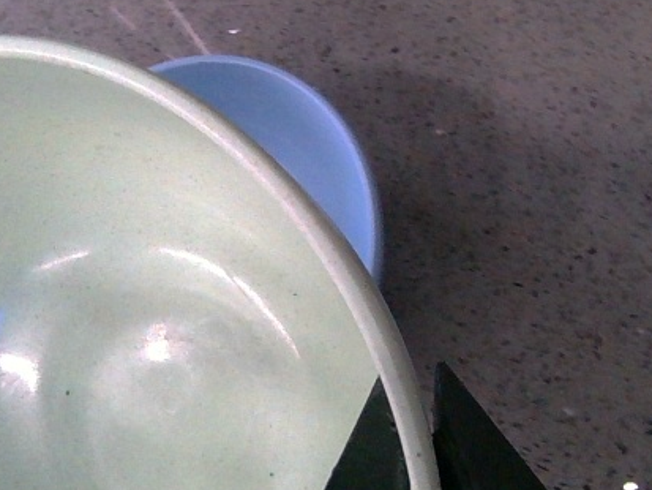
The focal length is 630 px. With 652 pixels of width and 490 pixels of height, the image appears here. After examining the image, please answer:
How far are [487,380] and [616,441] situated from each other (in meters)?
0.045

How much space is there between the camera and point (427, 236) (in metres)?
0.234

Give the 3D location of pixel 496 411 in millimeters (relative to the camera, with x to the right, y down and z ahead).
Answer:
(58, 57, 212)

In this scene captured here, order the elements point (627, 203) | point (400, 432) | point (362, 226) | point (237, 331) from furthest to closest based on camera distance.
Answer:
1. point (627, 203)
2. point (362, 226)
3. point (237, 331)
4. point (400, 432)

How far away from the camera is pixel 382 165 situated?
0.806ft

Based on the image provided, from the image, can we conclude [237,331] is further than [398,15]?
No

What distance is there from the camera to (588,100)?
0.227 metres

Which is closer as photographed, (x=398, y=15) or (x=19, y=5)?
(x=398, y=15)

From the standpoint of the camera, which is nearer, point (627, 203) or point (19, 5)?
point (627, 203)

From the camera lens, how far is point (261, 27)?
0.278m

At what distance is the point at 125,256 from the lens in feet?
0.453

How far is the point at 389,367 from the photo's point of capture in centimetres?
7.7

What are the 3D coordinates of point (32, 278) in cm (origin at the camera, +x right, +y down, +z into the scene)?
(-6.7, 0.8, 14.5)

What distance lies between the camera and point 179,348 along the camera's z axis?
140 millimetres

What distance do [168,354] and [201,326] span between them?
0.011 metres

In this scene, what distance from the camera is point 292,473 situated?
131mm

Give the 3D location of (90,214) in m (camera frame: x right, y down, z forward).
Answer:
(-0.049, -0.007, 0.134)

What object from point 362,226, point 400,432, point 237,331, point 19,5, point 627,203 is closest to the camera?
point 400,432

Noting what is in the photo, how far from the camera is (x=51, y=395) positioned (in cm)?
14.8

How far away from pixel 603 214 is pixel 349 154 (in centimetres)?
9.7

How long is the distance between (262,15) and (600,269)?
0.178m

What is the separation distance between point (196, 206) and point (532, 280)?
13.8 cm
